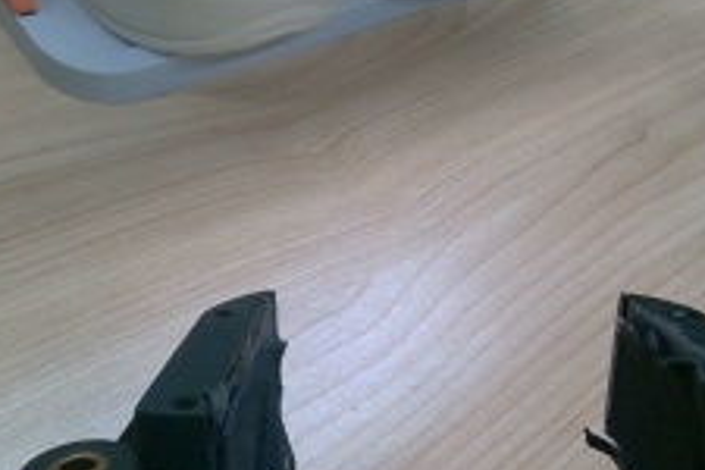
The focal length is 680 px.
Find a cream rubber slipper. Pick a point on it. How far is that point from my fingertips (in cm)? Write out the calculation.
Where the fingertips would meet: pixel (440, 347), depth ≈ 11.2 cm
Cream rubber slipper: pixel (192, 7), depth ≈ 19.7 cm
Ahead = object depth − fingertip depth = 19.7 − 11.2 = 8.5 cm
Right of the fingertips ≈ -6.4 cm
Down from the fingertips ≈ -9.7 cm
Distance = √(ahead² + right² + down²) = √(8.5² + (-6.4)² + (-9.7)²) = 14.4 cm
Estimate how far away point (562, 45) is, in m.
0.30
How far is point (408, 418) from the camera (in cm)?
19.2
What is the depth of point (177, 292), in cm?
18.8
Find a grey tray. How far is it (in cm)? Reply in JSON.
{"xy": [95, 67], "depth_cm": 20.3}
